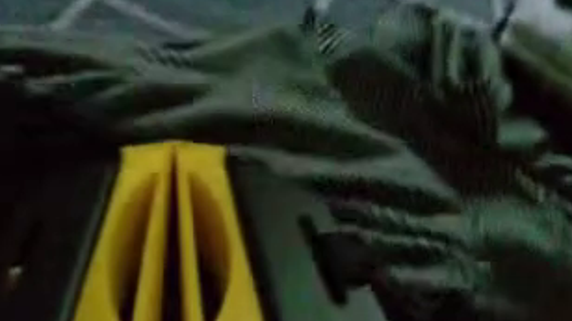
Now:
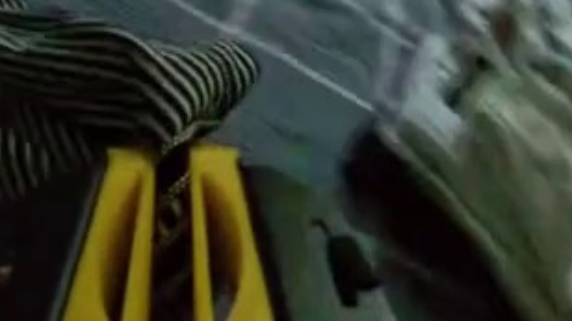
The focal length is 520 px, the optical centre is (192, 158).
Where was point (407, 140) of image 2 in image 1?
[524, 42]
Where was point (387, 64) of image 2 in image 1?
out of view
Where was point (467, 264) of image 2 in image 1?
out of view
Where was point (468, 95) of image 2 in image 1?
out of view
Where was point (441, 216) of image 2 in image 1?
out of view
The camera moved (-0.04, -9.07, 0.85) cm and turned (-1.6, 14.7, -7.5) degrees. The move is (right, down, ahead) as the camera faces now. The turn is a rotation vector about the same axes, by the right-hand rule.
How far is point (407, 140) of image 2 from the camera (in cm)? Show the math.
Same point in image 1: (524, 42)
Lens distortion: too large to triangulate
Depth by eye ≈ 64.8 cm
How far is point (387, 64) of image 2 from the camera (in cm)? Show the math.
Same point in image 1: out of view, so can't triangulate
Depth by eye ≈ 86.1 cm
